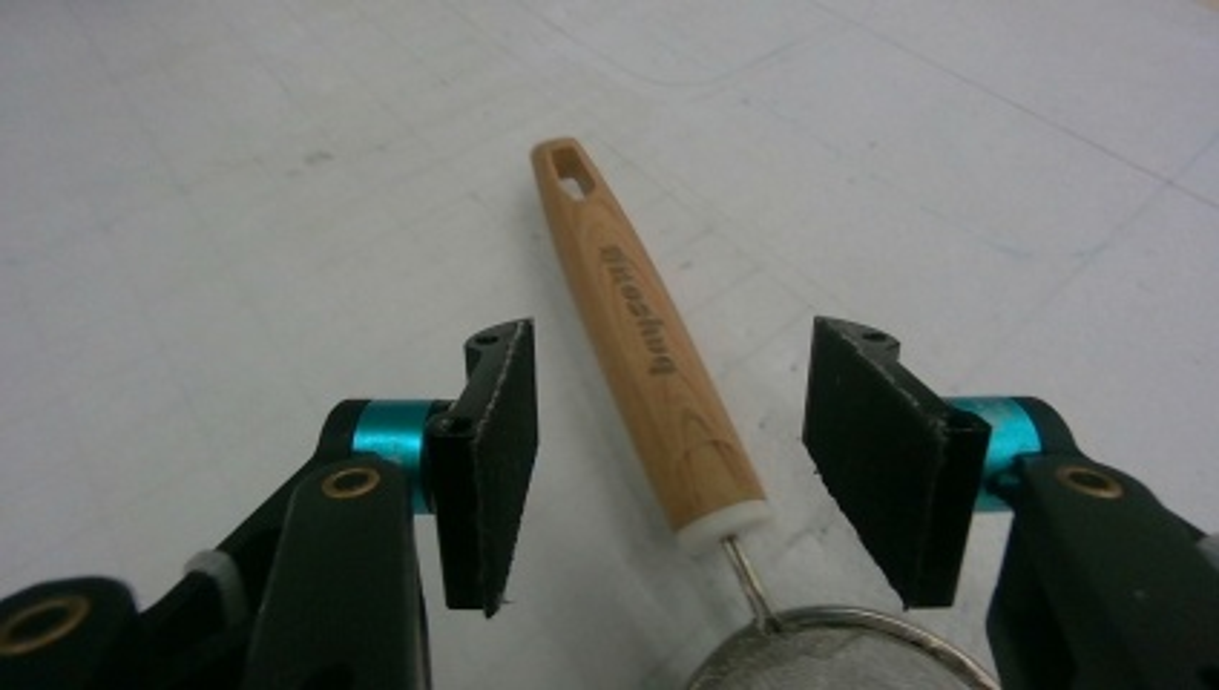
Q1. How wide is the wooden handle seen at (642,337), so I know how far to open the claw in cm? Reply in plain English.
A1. 2.1 centimetres or so.

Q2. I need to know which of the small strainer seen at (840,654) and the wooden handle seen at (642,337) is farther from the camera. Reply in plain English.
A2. The wooden handle is more distant.

